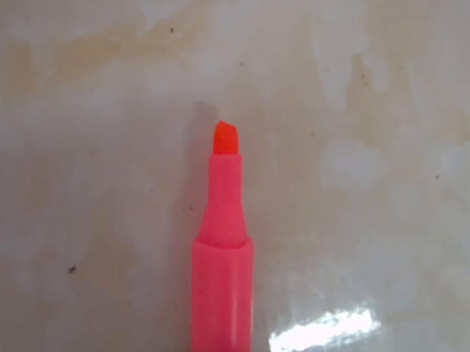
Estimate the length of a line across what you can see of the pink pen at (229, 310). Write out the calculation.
Actual size ≈ 1.4 cm
Edges: (192, 310), (252, 311)
Size in the image = √((252 − 192)² + (311 − 310)²) = 60 px
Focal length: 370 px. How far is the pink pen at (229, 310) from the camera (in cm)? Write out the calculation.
Distance from the camera = focal length × actual size / size in the image = 370 × 1.4 / 60 = 8.6 cm
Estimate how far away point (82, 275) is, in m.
0.094
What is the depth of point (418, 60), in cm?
10.0
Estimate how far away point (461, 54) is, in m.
0.101
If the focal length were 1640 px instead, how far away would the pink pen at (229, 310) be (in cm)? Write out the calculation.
Distance from the camera = focal length × actual size / size in the image = 1640 × 1.4 / 60 = 38.3 cm
